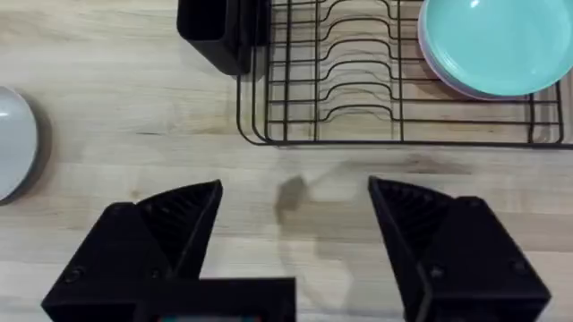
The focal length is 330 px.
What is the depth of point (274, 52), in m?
0.46
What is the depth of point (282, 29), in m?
0.46
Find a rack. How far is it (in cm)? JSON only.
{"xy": [393, 80], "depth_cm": 43.8}
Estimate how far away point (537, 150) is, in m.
0.41
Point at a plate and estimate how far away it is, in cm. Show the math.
Pixel: (13, 142)
Edges: (19, 95), (19, 186)
Apparent size = 186 - 95 = 91 px
Real size ≈ 13.3 cm
Depth = focal length × real size / apparent size = 330 × 13.3 / 91 = 48.2 cm
